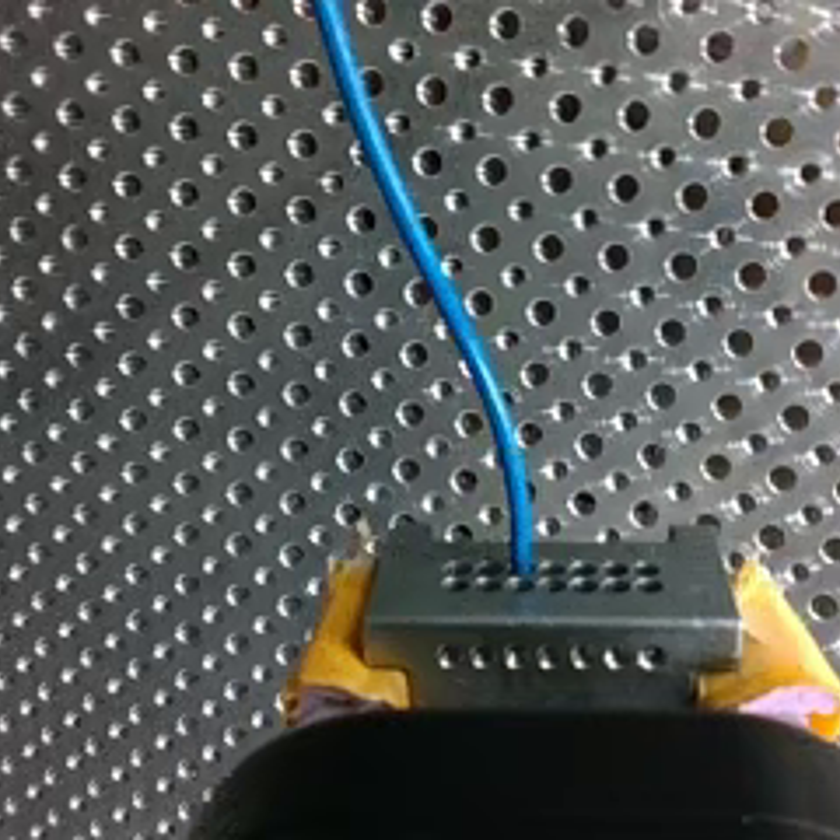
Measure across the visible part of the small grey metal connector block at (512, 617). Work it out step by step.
True size ≈ 4.1 cm
Endpoints: (369, 616), (740, 621)
Size in pixels = √((740 − 369)² + (621 − 616)²) = 371 px
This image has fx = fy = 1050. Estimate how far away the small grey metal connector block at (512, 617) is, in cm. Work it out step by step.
Distance from the camera = focal length × true size / size in pixels = 1050 × 4.1 / 371 = 11.6 cm
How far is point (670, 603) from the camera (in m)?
0.117
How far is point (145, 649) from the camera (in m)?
0.399
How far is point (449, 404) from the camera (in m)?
0.339
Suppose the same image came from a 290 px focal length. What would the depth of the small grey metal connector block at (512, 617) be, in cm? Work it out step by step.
Distance from the camera = focal length × true size / size in pixels = 290 × 4.1 / 371 = 3.2 cm
